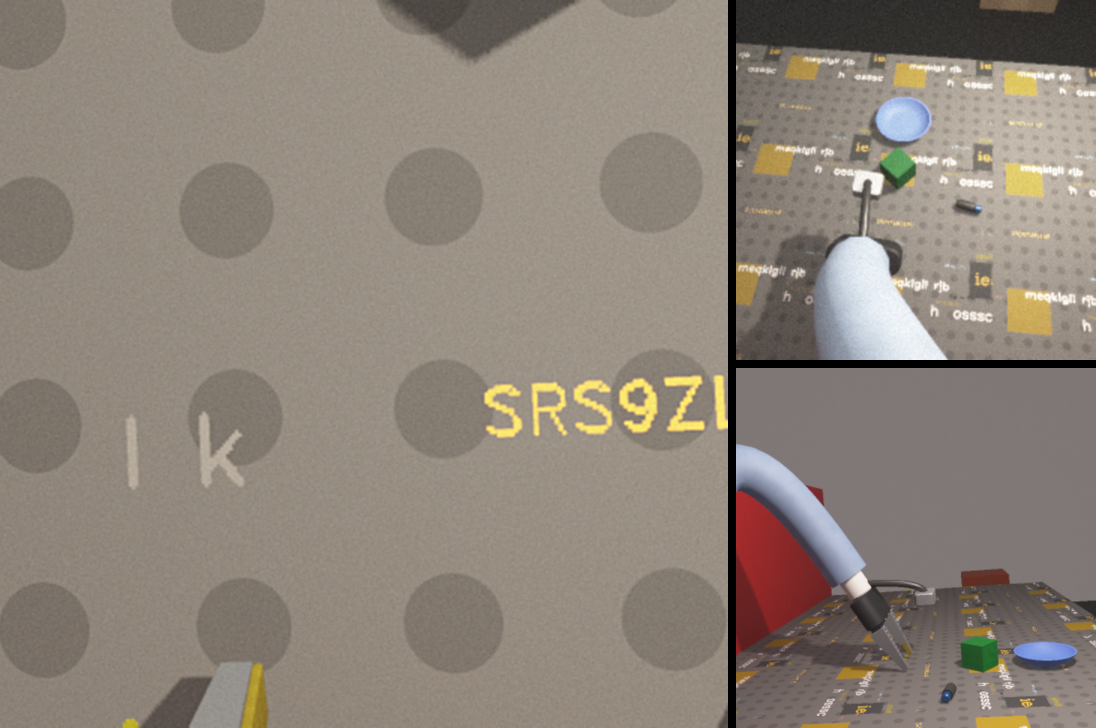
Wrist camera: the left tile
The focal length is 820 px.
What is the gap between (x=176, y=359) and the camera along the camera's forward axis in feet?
0.406

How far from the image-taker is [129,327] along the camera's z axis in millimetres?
125

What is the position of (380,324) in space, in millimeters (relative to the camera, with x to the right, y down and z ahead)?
(3, -6, 120)

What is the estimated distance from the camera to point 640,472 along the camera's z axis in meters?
0.115

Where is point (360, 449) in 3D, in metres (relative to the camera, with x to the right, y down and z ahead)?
(-0.001, 0.013, 0.120)

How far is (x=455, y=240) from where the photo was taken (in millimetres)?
119

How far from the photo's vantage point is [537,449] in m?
0.117

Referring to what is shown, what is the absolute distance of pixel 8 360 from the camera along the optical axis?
0.416ft

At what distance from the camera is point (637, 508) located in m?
0.115

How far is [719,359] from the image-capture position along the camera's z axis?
0.114 metres

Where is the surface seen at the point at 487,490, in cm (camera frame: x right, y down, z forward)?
(1.8, 1.8, 11.8)

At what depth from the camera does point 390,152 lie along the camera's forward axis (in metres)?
0.120
